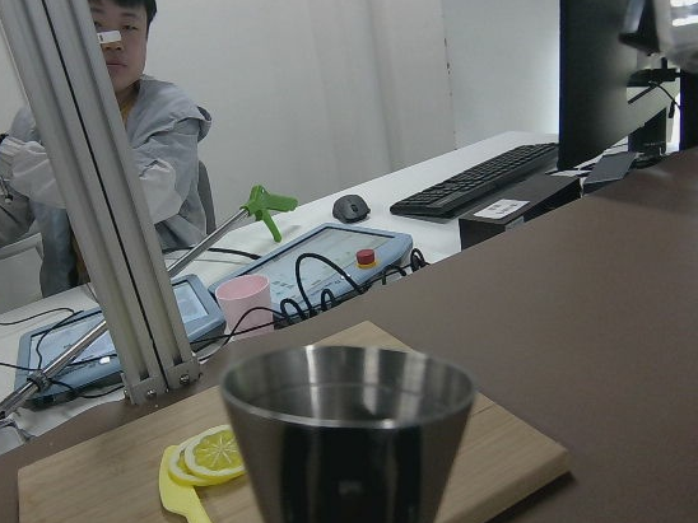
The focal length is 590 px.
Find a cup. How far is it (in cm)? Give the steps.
Location: (348, 433)
Opposite edges: (243, 456), (454, 456)
Span in the image = 454 - 243 = 211 px
Actual span: about 4.6 cm
Distance = focal length * actual span / span in the image = 590 * 4.6 / 211 = 12.9 cm
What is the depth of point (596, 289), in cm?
57.1
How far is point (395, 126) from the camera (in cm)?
248.6
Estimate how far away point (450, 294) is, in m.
0.62
